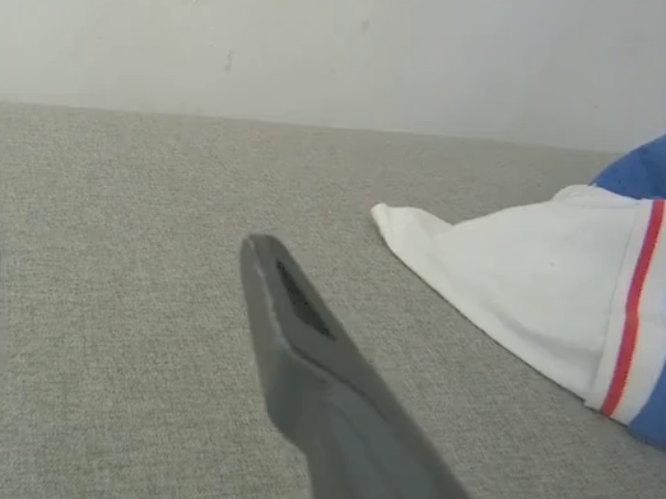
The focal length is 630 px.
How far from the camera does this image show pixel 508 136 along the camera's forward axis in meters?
0.780

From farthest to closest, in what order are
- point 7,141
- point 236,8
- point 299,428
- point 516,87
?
point 516,87
point 236,8
point 7,141
point 299,428

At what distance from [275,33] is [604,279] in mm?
384

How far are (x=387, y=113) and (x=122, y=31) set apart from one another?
29.7 cm

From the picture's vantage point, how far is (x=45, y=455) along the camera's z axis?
0.187m

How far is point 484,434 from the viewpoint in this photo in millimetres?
262

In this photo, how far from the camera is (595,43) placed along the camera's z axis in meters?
0.740

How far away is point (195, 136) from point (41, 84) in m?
0.223

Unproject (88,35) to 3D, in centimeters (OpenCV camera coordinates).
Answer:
(-20.7, -18.6, 50.8)

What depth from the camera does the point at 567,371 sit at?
29.7cm

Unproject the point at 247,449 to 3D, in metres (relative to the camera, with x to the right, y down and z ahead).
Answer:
(-0.028, 0.065, 0.217)

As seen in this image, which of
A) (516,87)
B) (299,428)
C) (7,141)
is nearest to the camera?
(299,428)

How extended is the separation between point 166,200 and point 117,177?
33 mm

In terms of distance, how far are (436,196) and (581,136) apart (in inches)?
18.58

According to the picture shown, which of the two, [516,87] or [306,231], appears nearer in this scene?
[306,231]

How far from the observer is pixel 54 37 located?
1.628 feet

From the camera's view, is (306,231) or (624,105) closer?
(306,231)

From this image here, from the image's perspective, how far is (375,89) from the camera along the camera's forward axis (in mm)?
669

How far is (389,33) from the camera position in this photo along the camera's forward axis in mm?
632

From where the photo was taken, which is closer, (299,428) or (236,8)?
(299,428)

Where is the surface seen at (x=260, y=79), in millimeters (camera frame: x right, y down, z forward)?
(-67, -163, 608)

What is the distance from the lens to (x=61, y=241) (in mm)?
263

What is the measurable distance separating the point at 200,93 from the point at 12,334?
0.418 m
